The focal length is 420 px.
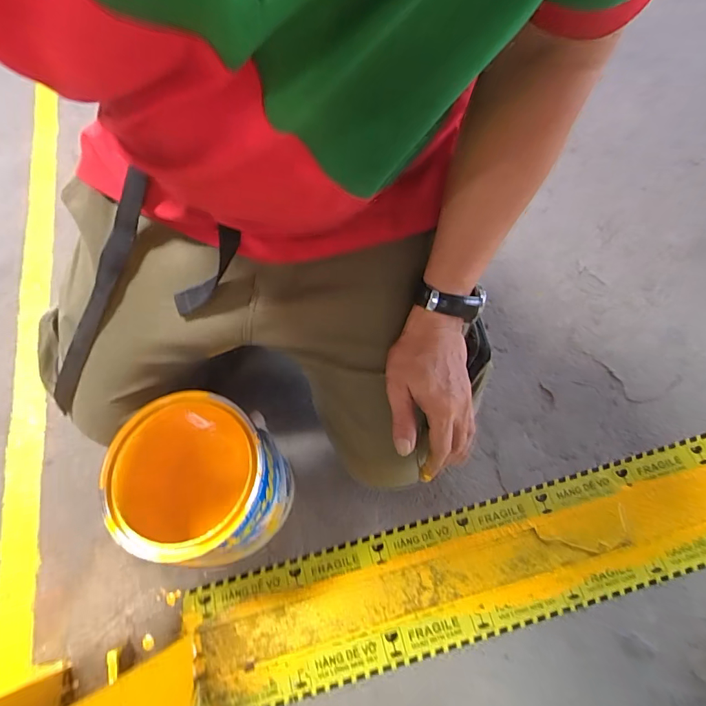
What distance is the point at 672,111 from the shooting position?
862mm

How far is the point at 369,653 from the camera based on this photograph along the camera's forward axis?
0.508m

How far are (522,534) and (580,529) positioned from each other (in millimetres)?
78

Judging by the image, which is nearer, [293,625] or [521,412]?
[293,625]

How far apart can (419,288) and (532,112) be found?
0.546 ft

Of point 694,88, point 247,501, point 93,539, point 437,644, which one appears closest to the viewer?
point 247,501

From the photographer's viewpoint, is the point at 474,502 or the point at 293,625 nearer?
the point at 293,625

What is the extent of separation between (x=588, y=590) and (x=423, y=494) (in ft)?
0.756

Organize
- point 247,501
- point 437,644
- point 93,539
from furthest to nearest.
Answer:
point 93,539 > point 437,644 > point 247,501

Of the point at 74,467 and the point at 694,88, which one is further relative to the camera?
the point at 694,88

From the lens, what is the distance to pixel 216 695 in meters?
0.492

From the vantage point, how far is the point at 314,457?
1.996ft

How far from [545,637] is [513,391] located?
0.313 m

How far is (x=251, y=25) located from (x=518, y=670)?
2.124 ft

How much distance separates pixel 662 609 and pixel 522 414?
0.924ft

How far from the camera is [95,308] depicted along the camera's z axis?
46.0 centimetres

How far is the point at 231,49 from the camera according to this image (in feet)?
0.636

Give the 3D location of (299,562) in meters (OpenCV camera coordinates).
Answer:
(-0.070, 0.271, 0.549)

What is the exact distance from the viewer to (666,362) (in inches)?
24.78

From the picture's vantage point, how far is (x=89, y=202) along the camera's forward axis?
17.55 inches

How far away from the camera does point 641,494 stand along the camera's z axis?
57.4 cm

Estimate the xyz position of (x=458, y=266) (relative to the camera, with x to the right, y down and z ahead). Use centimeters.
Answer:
(9.1, -7.4, 36.7)

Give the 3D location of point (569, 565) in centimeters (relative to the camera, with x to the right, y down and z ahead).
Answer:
(27.7, 27.2, 54.4)
